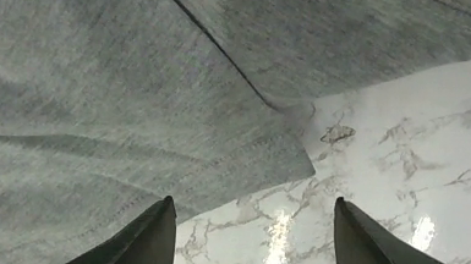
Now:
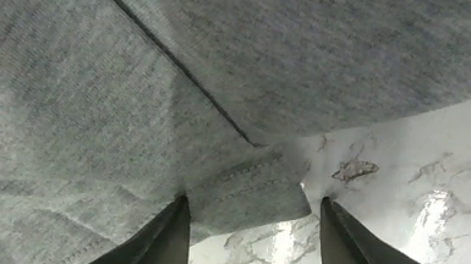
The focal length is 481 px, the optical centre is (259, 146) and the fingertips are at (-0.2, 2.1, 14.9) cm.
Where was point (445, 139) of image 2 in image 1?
[403, 107]
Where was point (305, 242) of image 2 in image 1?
[300, 198]
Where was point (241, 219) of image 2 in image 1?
[261, 181]
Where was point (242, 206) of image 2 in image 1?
[262, 170]
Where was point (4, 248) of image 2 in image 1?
[63, 209]
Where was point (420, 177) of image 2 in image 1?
[387, 139]
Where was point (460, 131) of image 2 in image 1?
[414, 99]
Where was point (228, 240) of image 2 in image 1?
[240, 198]
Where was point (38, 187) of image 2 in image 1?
[100, 148]
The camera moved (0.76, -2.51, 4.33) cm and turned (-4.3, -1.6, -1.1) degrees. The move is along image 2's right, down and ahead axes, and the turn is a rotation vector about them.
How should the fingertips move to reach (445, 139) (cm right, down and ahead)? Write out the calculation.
In image 1: (403, 107)
Lens distortion: small
Corrected for the turn = (403, 107) rotated by (4.3, 1.6, 1.1) degrees = (420, 73)
Shift in y = 73 - 139 = -66 px
Pixels from centre = 73 - 146 = -73 px
Depth = (focal length * move down - pixels from centre * move ahead) / shift = (481 * (-2.51) - (-73) * 4.33) / (-66) = (-1207.31 - (-316.09)) / (-66) = -891.22 / (-66) = 13.5 cm
Right of the camera = (x - centre x) * depth / focal length = (445 - 259) * 13.5 / 481 = 5.2 cm
Down from the camera = (y - centre y) * depth / focal length = (139 - 146) * 13.5 / 481 = -0.2 cm
Offset = (right, down, depth) - fingertips = (5.2, -0.2, 13.5) - (-0.2, 2.1, 14.9) = (5.4, -2.3, -1.4) cm
Between the fingers? no
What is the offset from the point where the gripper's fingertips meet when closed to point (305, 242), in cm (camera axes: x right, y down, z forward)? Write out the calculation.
In image 1: (300, 198)
Lens distortion: small
Corrected for the turn = (300, 198) rotated by (4.3, 1.6, 1.1) degrees = (313, 163)
Shift in y = 163 - 242 = -79 px
Pixels from centre = 163 - 146 = 17 px
Depth = (focal length * move down - pixels from centre * move ahead) / shift = (481 * (-2.51) - 17 * 4.33) / (-79) = (-1207.31 - 73.61) / (-79) = -1280.92 / (-79) = 16.2 cm
Right of the camera = (x - centre x) * depth / focal length = (305 - 259) * 16.2 / 481 = 1.5 cm
Down from the camera = (y - centre y) * depth / focal length = (242 - 146) * 16.2 / 481 = 3.2 cm
Offset = (right, down, depth) - fingertips = (1.5, 3.2, 16.2) - (-0.2, 2.1, 14.9) = (1.7, 1.1, 1.3) cm
Between the fingers? maybe
